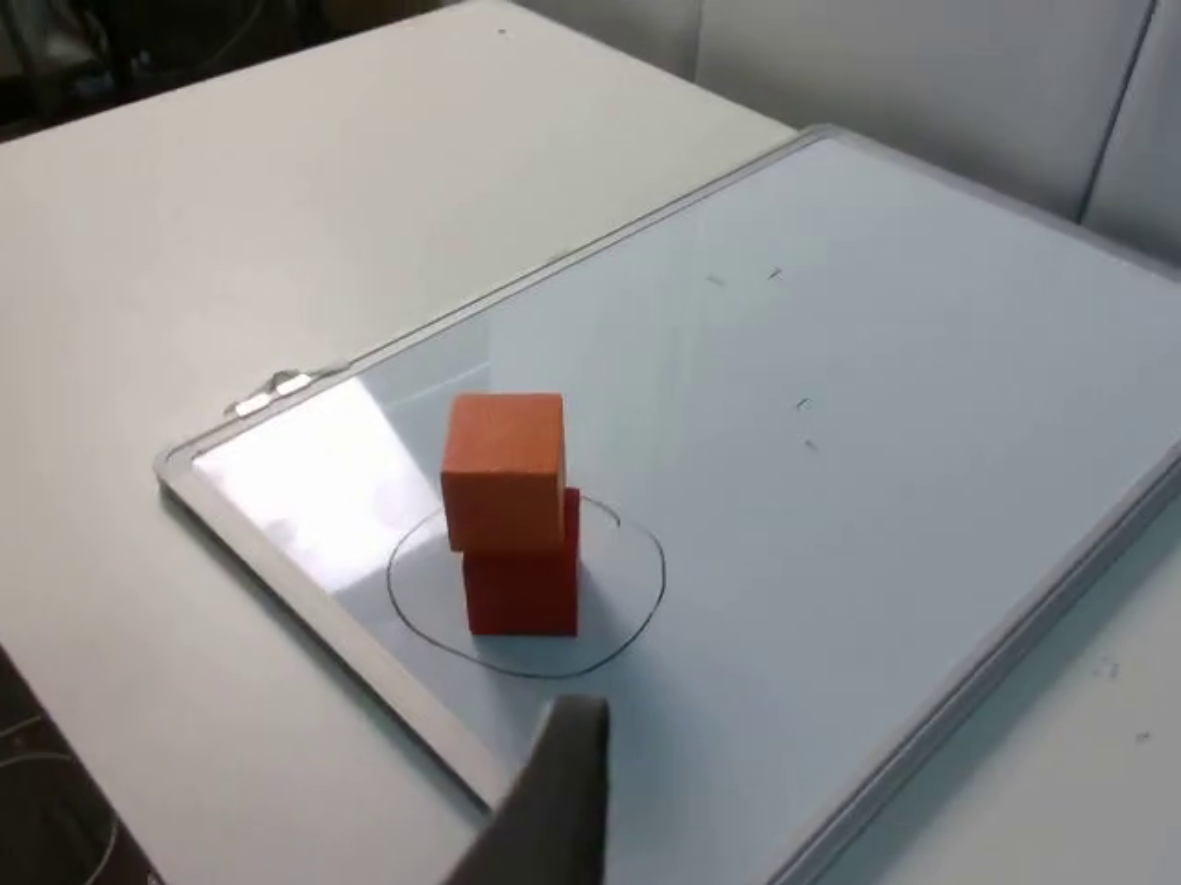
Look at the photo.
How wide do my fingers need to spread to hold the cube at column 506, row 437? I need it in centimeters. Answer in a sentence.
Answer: The cube at column 506, row 437 is approximately 5 centimeters in width.
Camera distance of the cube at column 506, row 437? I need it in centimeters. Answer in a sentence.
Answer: Looking through the camera, the cube at column 506, row 437 is about 47 centimeters away.
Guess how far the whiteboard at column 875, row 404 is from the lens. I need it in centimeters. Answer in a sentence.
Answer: Along the camera's viewing axis, the whiteboard at column 875, row 404 is 64 centimeters out.
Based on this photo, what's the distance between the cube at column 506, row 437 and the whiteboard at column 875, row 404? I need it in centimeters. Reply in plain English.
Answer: Straight-line distance, the cube at column 506, row 437 to the whiteboard at column 875, row 404: 27 centimeters.
